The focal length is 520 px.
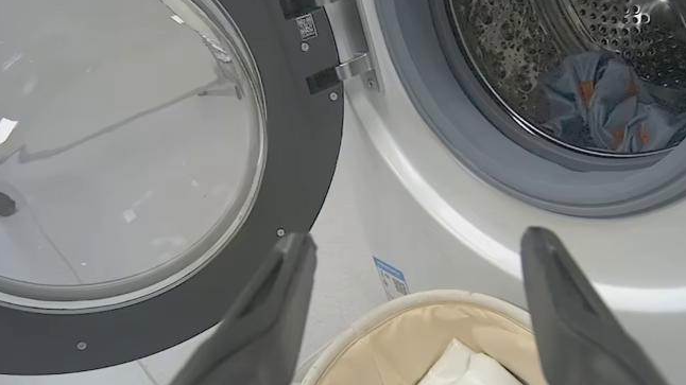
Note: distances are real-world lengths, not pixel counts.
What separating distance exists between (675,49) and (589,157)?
262mm

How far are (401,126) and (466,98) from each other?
0.079m

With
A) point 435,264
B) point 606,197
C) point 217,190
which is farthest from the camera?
point 435,264

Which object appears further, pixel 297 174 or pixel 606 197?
pixel 297 174

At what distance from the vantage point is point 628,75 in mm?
550

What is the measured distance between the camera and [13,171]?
0.452 m

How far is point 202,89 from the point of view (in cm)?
49.3

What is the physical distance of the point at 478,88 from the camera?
1.770 ft

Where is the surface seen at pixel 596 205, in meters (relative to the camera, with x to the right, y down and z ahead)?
(0.209, 0.011, 0.410)

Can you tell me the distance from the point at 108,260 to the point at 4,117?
15.5cm

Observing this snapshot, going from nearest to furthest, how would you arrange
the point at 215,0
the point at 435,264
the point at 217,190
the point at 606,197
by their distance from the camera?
the point at 606,197, the point at 215,0, the point at 217,190, the point at 435,264

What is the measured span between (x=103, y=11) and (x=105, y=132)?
10.0 cm

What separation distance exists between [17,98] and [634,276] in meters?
0.515

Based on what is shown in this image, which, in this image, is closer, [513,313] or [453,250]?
[513,313]

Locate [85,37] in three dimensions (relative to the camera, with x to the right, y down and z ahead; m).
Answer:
(-0.204, -0.124, 0.440)

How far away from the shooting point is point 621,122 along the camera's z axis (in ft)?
1.730

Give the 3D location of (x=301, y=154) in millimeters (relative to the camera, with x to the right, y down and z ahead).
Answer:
(-43, -40, 555)

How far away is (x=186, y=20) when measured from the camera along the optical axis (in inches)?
18.27

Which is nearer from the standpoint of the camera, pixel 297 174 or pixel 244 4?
pixel 244 4

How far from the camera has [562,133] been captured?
57.9 cm

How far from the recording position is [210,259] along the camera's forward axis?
55.5cm

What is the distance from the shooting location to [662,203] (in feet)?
1.186

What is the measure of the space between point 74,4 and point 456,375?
1.659 feet
